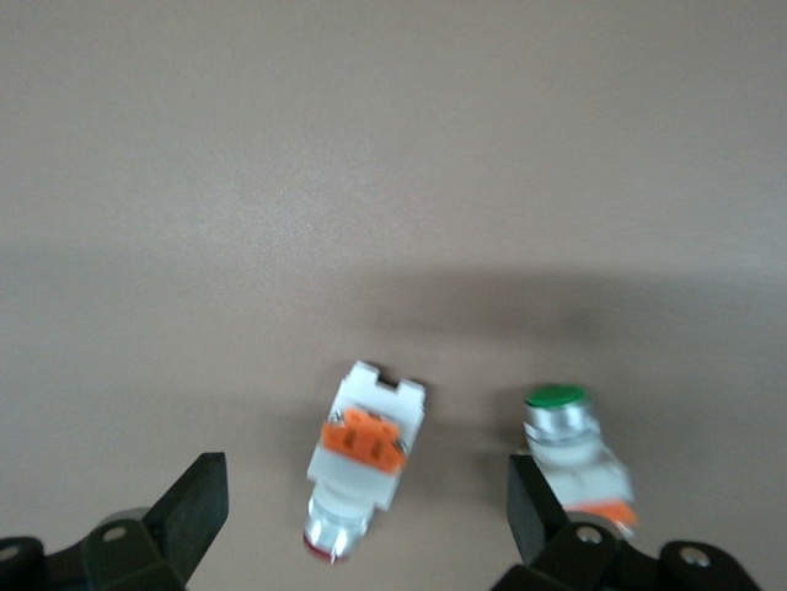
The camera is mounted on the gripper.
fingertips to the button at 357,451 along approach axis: 0.036m
